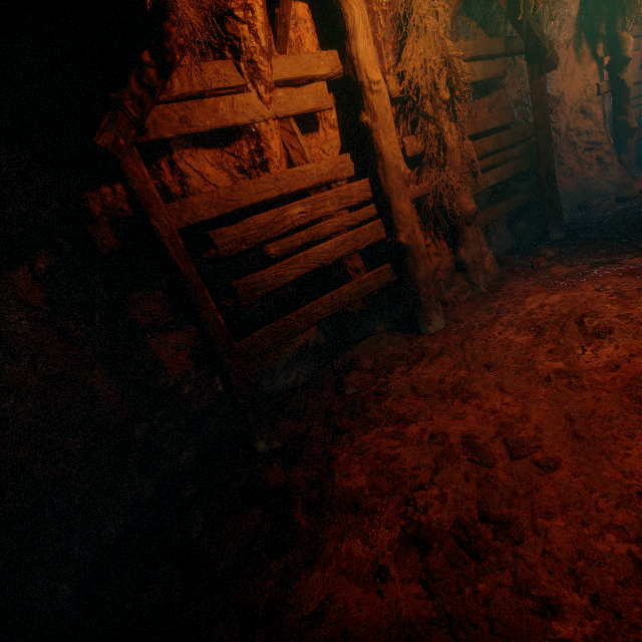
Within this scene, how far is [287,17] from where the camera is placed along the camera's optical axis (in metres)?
2.97

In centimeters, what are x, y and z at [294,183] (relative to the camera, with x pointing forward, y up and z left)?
(324, 139, 27)

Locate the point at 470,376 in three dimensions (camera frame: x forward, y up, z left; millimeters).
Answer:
(3189, -553, -1490)

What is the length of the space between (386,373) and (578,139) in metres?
7.76

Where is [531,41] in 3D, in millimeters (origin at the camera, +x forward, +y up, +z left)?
(4770, 4151, -3123)

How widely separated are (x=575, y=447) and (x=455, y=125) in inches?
149

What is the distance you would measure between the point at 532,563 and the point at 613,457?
2.97 ft

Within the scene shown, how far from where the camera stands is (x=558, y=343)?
306cm

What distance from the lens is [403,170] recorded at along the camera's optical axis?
3621 mm

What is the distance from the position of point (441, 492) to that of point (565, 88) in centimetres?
874

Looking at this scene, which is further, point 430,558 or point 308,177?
point 308,177

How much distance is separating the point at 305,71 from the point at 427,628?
170 inches

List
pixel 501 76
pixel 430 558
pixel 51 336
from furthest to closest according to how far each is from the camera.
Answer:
pixel 501 76
pixel 51 336
pixel 430 558

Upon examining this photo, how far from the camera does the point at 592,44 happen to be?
6926mm

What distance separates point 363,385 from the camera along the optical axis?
139 inches

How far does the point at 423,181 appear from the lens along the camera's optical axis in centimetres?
435

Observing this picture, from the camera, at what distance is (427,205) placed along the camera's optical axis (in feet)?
14.4

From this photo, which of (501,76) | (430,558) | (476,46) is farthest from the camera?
(501,76)

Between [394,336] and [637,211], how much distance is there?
5.12m

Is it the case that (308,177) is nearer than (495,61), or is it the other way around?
(308,177)

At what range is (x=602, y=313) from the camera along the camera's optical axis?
3.01 meters

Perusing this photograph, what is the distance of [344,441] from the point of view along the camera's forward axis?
2.76m

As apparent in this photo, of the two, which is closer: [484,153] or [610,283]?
[610,283]
